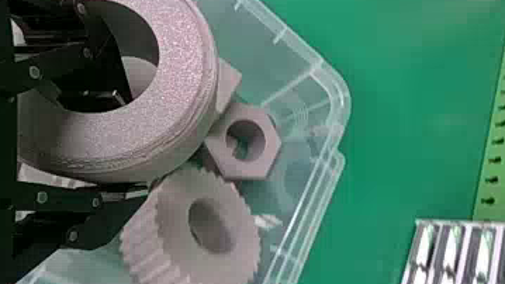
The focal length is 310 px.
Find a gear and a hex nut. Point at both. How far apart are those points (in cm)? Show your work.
Gear: at (190, 238), depth ~ 22.4 cm
Hex nut: at (246, 125), depth ~ 36.8 cm
Offset across the image ~ 9.9 cm
Depth offset = 36.8 - 22.4 = 14.4 cm
Total distance = sqrt(offset across the image**2 + depth offset**2) = sqrt(9.9**2 + 14.4**2) = 17.5 cm
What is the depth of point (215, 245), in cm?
26.2
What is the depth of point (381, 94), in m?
0.561
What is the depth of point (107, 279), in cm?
21.9
